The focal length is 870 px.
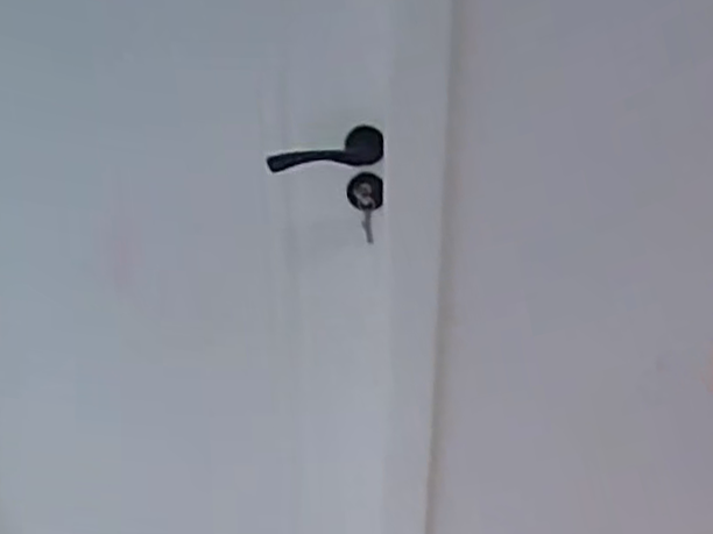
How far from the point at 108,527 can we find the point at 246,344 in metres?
0.396

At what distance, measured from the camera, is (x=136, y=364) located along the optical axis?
1.195 metres

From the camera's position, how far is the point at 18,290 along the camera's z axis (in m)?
1.183

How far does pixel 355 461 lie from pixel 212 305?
0.352m

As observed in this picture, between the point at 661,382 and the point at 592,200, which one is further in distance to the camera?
the point at 661,382

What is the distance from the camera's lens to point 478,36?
0.800 meters

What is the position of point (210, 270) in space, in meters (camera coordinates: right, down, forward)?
(-0.180, 0.004, 1.074)

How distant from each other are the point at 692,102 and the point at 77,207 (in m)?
0.708

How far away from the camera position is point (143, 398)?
123.0 centimetres

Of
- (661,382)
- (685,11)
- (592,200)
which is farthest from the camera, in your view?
(661,382)

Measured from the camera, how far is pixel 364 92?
0.818 m

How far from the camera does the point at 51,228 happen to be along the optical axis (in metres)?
1.059

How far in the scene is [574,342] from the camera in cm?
115.0

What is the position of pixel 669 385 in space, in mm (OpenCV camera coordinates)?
(429, 163, 1193)

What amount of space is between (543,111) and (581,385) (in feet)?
1.400

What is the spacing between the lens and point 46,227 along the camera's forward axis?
3.489 feet

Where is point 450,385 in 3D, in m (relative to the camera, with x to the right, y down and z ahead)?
(0.121, 0.154, 1.127)

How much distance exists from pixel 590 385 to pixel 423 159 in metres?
0.444

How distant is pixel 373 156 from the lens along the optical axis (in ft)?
2.997

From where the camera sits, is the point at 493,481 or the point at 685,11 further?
the point at 493,481

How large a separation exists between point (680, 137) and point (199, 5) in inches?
25.08

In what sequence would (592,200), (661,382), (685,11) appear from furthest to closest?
(661,382), (592,200), (685,11)

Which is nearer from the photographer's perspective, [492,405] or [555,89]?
[555,89]
